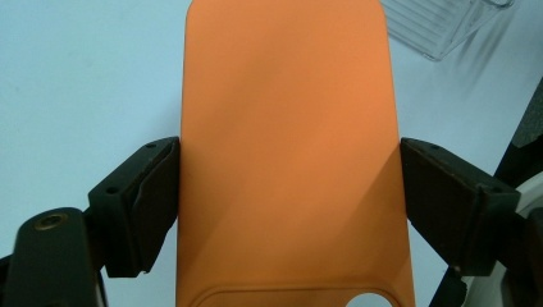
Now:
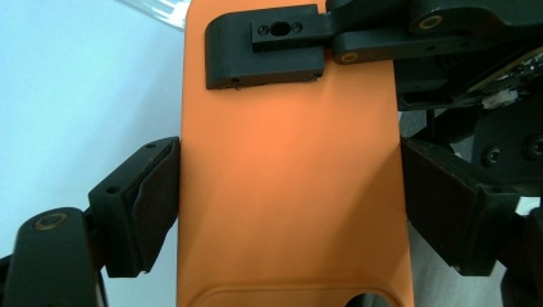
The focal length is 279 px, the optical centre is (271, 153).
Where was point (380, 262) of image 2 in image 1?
moved
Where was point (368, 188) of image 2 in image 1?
moved
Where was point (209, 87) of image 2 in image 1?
moved
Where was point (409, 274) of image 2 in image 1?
moved
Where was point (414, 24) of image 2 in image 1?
moved
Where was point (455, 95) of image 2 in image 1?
moved
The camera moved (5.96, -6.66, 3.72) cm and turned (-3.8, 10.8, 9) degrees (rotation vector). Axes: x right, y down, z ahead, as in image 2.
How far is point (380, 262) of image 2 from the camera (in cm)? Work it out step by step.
In image 1: it moved, so can't triangulate
Depth by eye ≈ 8.0 cm
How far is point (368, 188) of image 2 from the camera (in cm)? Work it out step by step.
In image 1: it moved, so can't triangulate
Depth by eye ≈ 8.3 cm
